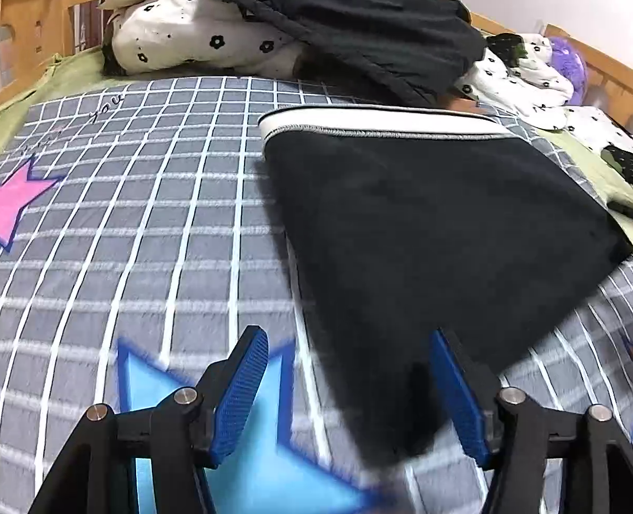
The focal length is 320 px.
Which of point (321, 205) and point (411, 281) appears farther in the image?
point (321, 205)

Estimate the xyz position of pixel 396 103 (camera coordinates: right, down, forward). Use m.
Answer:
(0.126, -0.251, 0.474)

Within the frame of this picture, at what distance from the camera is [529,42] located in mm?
867

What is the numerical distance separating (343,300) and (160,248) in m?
0.150

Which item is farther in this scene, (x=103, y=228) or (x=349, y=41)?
(x=349, y=41)

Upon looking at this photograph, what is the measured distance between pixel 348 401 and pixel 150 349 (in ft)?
0.395

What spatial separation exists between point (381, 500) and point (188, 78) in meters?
0.579

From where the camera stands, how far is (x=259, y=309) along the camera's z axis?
8.03 inches

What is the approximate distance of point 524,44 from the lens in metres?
0.777

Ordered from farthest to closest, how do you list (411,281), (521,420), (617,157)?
(617,157)
(411,281)
(521,420)

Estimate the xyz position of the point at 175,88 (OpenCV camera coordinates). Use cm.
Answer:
(-23.1, -26.2, 42.7)

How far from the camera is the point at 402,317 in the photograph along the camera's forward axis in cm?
16.1

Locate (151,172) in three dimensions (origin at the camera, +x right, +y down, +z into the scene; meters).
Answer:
(-0.173, -0.085, 0.294)

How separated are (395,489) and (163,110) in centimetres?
49.6

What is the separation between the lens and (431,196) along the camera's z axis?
23.3 cm

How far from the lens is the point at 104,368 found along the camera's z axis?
0.155 metres

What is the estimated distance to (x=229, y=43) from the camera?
46.3cm

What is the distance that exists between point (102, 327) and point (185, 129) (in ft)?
0.915

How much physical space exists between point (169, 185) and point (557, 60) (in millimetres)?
1462

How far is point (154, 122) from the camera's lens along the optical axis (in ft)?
1.208

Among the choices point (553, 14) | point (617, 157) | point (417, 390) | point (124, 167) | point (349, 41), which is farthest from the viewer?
point (553, 14)

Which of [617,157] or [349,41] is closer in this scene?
[349,41]

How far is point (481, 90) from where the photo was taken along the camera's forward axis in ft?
2.088
